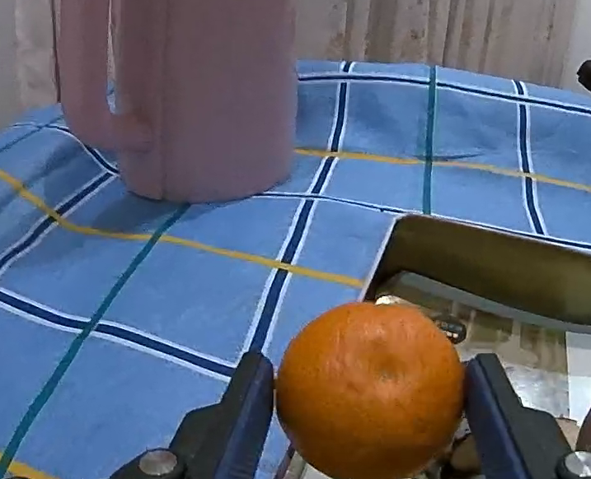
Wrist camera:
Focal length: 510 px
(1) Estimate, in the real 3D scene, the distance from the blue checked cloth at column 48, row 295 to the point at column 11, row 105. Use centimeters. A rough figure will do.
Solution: 69
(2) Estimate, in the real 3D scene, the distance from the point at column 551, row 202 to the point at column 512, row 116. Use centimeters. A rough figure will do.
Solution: 9
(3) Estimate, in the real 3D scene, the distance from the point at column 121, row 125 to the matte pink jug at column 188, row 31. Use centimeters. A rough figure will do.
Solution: 7
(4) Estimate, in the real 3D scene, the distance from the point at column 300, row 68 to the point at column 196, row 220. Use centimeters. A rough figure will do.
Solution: 21
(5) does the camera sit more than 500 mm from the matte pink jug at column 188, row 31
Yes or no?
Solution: No.
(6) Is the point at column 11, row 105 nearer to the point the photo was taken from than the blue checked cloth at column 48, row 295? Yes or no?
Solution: No.
